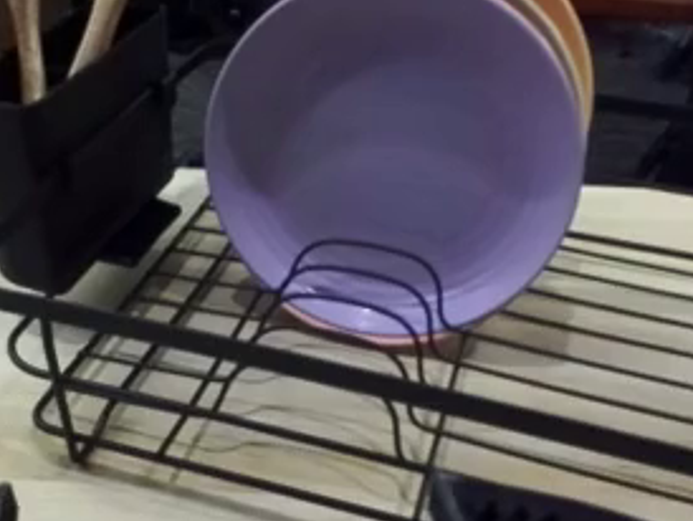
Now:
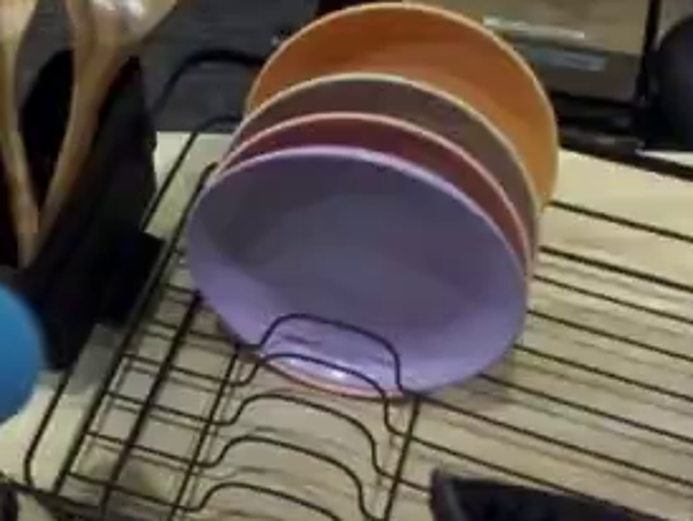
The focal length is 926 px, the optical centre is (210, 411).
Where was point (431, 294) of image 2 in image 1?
[471, 196]
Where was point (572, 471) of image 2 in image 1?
[644, 427]
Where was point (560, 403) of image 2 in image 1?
[620, 364]
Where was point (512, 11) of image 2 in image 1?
hidden
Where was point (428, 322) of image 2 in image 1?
[470, 235]
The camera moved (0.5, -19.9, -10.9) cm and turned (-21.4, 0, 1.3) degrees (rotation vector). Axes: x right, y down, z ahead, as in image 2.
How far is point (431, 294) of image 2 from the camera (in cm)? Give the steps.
Same point in image 1: (471, 196)
Lens distortion: small
With the camera's turn undone = (471, 196) rotated by (21.4, 0, -1.3) degrees = (509, -232)
Disparity in y = -232 - 294 = -526 px
Pixels from centre = -232 - 411 = -643 px
Depth = (focal length · move down - pixels from centre · move ahead) / disparity = (926 · (-19.9) - (-643) · (-10.9)) / (-526) = (-18427.4 - 7008.7) / (-526) = -25436.1 / (-526) = 48.4 cm
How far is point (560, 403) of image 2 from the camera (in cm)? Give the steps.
Same point in image 1: (620, 364)
Lens distortion: small
With the camera's turn undone = (620, 364) rotated by (21.4, 0, -1.3) degrees = (655, -18)
Disparity in y = -18 - 403 = -421 px
Pixels from centre = -18 - 411 = -429 px
Depth = (focal length · move down - pixels from centre · move ahead) / disparity = (926 · (-19.9) - (-429) · (-10.9)) / (-421) = (-18427.4 - 4676.1) / (-421) = -23103.5 / (-421) = 54.9 cm
